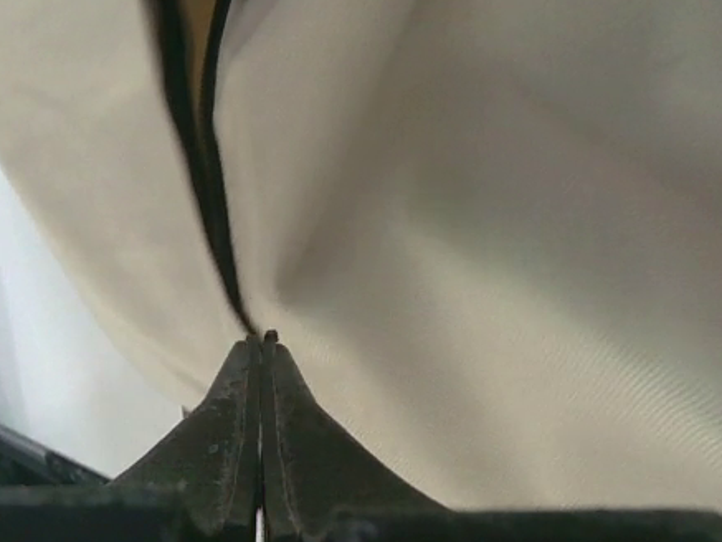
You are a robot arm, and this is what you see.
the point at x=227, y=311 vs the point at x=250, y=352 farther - the point at x=227, y=311
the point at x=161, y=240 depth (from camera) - 0.23 metres
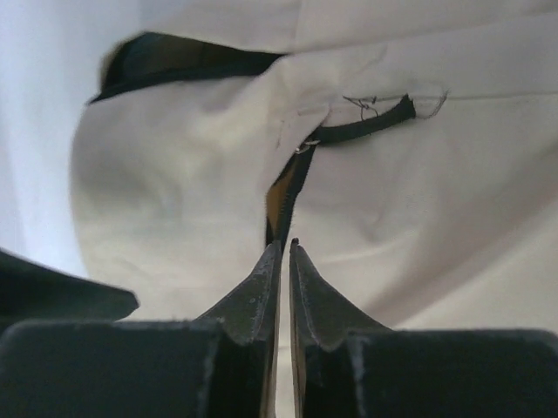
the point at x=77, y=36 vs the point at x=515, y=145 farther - the point at x=77, y=36
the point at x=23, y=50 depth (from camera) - 0.40 metres
